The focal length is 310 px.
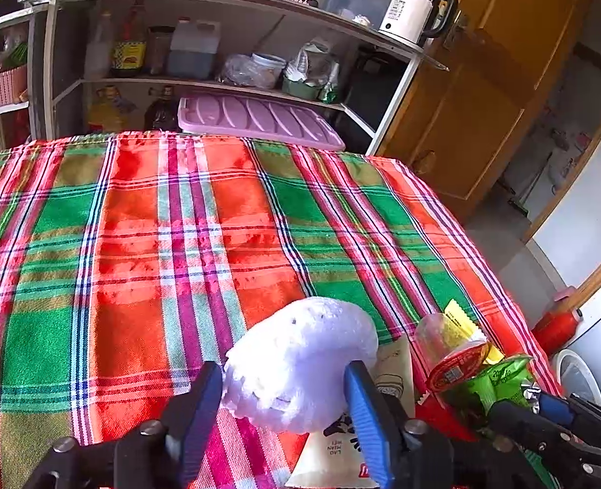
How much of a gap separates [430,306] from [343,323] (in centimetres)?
14.4

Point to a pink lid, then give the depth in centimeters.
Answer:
[254, 122], 90.3 centimeters

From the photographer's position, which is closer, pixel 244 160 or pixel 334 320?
pixel 334 320

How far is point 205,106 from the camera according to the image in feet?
2.936

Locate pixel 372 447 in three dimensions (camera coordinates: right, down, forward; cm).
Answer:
(2.1, 5.5, 6.9)

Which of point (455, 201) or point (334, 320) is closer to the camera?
point (334, 320)

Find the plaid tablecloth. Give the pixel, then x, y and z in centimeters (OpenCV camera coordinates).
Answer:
(140, 264), at (-9.4, 1.0, 16.2)

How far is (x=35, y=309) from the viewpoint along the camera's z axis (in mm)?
116

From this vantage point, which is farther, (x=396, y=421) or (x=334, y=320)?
(x=334, y=320)

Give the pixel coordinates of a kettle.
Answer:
(418, 11)

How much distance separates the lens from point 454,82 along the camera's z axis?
95.0cm

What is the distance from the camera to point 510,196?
2.799m

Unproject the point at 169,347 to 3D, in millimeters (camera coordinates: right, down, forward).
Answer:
(-64, 49, 133)

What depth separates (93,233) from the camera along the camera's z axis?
0.542ft

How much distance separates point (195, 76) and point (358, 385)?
1092mm

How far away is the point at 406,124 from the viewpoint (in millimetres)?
1066

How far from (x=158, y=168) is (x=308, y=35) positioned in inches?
44.17

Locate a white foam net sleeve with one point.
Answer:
[301,364]

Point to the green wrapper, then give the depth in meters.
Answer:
(492, 383), 0.136 meters

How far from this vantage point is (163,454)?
0.057 meters

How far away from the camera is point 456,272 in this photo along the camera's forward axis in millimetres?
275
